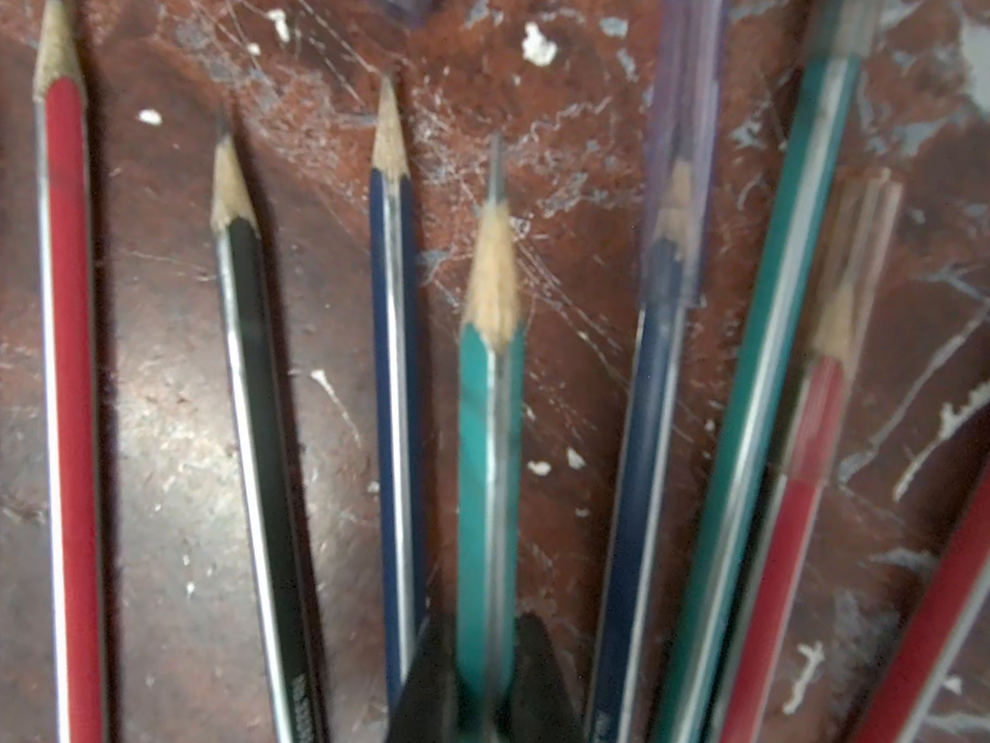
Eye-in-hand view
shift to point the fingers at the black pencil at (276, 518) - 0.034 m to the left, then 0.011 m up
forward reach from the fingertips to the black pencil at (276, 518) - 0.012 m
